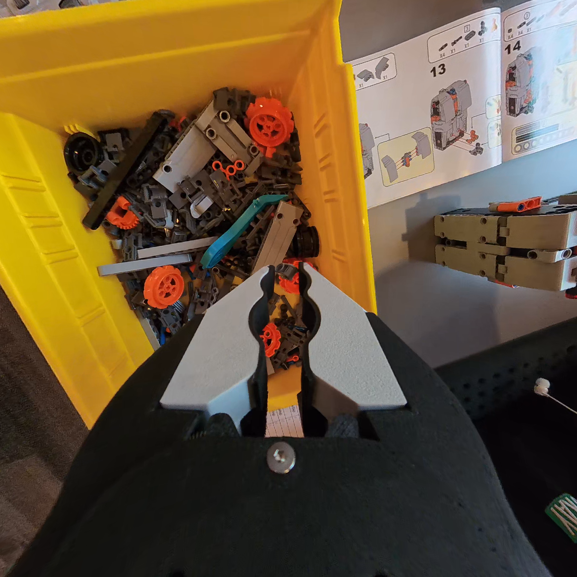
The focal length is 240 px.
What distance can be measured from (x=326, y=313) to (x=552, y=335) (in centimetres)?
41.1

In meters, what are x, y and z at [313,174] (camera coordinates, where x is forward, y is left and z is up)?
(0.201, -0.021, 0.095)

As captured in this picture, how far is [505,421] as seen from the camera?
32.6 cm

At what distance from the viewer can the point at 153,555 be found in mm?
39

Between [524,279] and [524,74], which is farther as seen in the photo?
[524,74]

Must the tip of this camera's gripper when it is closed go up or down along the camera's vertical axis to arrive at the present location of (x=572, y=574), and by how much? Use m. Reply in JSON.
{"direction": "down", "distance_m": 0.258}

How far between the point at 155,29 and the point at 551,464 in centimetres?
50.0

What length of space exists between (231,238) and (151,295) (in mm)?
83

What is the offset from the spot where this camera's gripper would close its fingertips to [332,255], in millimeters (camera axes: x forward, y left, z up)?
(54, -38, 14)

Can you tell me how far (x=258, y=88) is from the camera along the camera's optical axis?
0.18 meters

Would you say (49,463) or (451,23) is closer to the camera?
(451,23)

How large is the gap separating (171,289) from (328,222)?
15.3cm

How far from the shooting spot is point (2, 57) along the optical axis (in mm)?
117

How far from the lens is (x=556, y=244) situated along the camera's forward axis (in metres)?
0.17

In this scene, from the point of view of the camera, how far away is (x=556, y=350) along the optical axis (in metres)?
0.32

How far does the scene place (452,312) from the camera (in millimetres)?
306

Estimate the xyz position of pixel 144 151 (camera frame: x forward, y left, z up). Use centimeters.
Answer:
(18.8, 11.2, 10.6)

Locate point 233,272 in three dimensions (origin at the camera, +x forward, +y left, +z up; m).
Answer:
(0.241, 0.055, 0.016)

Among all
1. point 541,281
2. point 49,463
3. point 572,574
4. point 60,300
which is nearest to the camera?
point 60,300

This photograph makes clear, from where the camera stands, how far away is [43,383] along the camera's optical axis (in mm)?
984

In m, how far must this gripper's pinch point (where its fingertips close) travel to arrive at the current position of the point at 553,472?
0.37

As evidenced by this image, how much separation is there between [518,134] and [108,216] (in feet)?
1.29

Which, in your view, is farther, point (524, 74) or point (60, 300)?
point (524, 74)

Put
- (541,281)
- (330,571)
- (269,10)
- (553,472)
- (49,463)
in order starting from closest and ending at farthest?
(330,571)
(269,10)
(541,281)
(553,472)
(49,463)

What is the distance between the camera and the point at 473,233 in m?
0.22

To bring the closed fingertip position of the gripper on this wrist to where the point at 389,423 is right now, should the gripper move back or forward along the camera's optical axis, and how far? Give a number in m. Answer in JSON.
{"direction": "back", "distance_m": 0.093}

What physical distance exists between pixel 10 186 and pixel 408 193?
311mm
